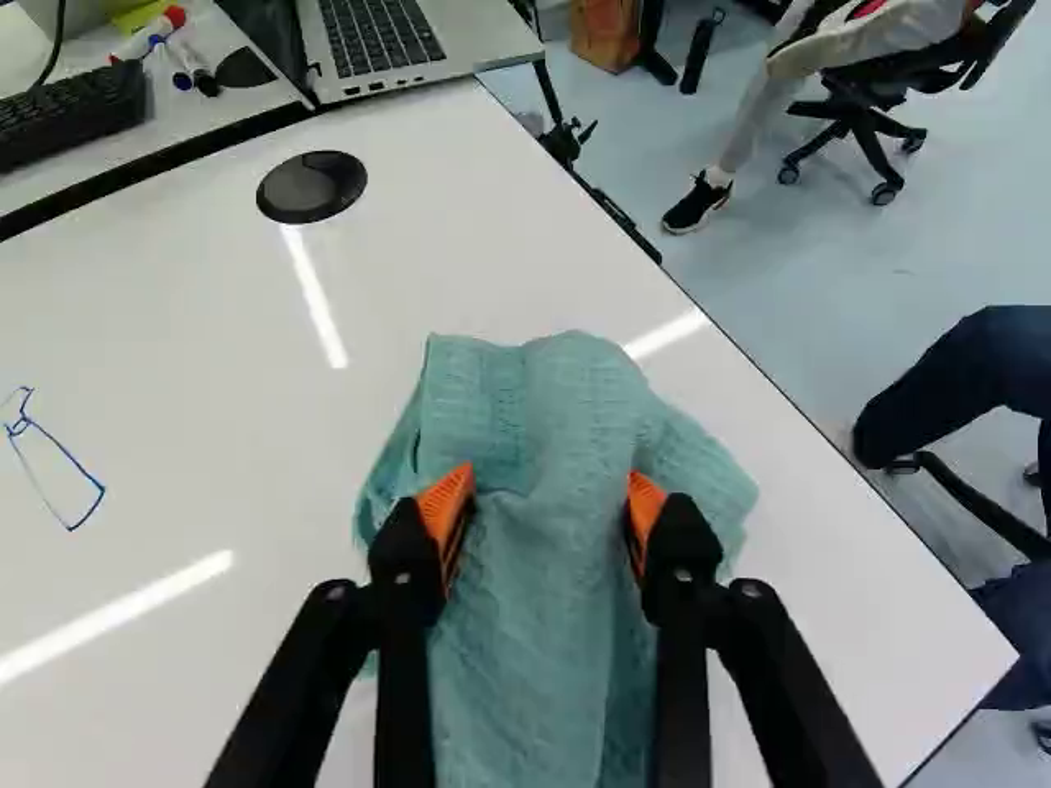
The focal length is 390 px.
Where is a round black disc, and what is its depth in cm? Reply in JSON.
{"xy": [311, 186], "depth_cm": 32.1}
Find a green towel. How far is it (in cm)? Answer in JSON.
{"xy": [552, 411], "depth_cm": 18.8}
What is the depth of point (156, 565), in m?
0.199
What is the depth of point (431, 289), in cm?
27.7
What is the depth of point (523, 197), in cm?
31.5
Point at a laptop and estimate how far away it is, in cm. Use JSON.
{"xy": [381, 38], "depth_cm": 39.0}
